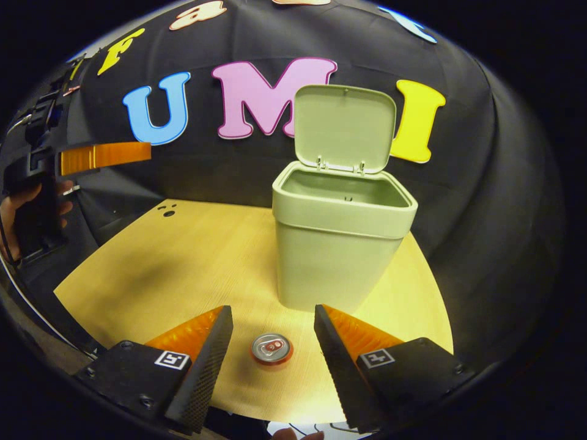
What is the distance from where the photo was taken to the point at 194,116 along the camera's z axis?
19.12 inches

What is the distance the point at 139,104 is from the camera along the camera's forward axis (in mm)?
406

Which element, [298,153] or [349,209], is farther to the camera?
[298,153]

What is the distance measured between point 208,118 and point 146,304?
61.5 centimetres

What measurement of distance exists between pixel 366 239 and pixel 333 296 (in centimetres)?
14.3

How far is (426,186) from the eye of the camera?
556 mm

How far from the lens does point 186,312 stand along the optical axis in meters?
0.32

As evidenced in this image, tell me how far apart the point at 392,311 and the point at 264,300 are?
0.939 ft

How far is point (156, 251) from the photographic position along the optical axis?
48.5cm

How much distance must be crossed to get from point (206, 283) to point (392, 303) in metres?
0.43

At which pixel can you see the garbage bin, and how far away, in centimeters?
[339,256], 25.6 centimeters

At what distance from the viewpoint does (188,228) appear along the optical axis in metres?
0.61

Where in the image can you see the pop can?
(271, 348)

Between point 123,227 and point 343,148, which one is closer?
point 343,148

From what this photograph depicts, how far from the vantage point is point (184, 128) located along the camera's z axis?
0.51 m

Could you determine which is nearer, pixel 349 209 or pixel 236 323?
pixel 349 209

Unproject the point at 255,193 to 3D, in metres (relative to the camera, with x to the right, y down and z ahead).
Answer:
(-0.139, -0.112, 0.708)

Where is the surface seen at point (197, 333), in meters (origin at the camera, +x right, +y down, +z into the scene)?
(-0.056, 0.078, 0.088)

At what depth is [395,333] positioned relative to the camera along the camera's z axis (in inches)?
11.51
